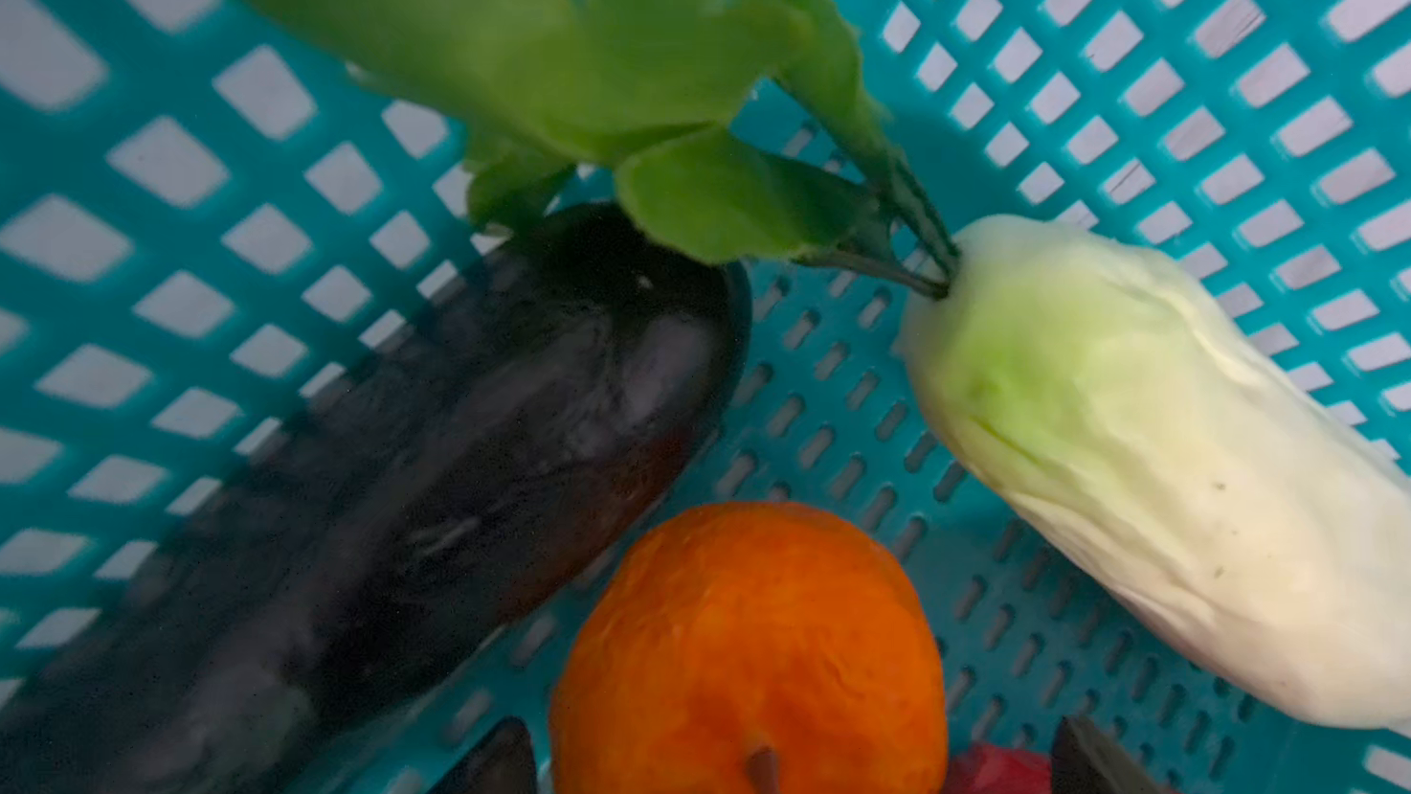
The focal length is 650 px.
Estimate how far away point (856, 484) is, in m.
0.14
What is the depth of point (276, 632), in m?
0.08
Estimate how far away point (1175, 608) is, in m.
0.12
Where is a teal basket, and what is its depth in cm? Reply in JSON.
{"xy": [1357, 62], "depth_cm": 9.6}
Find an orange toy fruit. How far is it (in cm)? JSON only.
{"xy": [757, 637], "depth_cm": 8.6}
